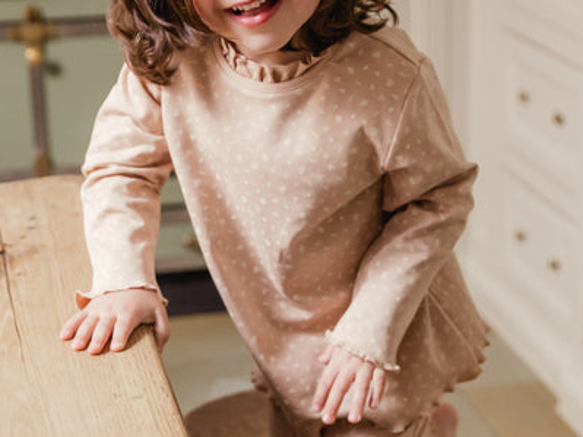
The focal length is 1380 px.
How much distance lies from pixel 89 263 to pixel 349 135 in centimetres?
32

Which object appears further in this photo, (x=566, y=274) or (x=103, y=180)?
(x=566, y=274)

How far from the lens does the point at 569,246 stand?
2860 mm

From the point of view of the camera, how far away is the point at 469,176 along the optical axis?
60.0 inches

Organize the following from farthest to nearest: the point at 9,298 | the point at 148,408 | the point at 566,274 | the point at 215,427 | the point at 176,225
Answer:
the point at 176,225, the point at 566,274, the point at 215,427, the point at 9,298, the point at 148,408

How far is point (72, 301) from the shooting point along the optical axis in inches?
55.5

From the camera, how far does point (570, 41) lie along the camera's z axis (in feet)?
9.06

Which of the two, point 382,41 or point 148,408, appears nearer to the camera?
point 148,408

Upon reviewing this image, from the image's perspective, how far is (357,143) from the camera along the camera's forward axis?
1.46 meters

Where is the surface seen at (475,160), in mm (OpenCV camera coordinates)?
(446, -141, 3369)

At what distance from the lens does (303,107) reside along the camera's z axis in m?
1.47

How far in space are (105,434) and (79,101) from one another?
2249 millimetres

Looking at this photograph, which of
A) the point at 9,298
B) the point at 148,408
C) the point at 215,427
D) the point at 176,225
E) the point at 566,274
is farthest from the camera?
the point at 176,225

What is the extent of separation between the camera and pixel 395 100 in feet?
4.79

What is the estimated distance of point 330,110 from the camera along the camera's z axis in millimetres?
1461

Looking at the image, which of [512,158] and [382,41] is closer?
[382,41]

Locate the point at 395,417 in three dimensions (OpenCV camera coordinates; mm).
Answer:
(120, 230, 1601)

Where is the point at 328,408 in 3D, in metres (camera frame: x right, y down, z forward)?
(0.04, 0.20, 1.44)

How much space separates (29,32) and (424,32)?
0.93 meters

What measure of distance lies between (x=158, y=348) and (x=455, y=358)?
0.43 metres

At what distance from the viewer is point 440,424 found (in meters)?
1.86

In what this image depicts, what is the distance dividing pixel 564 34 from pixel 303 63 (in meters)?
1.42

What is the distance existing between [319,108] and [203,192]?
0.60 feet
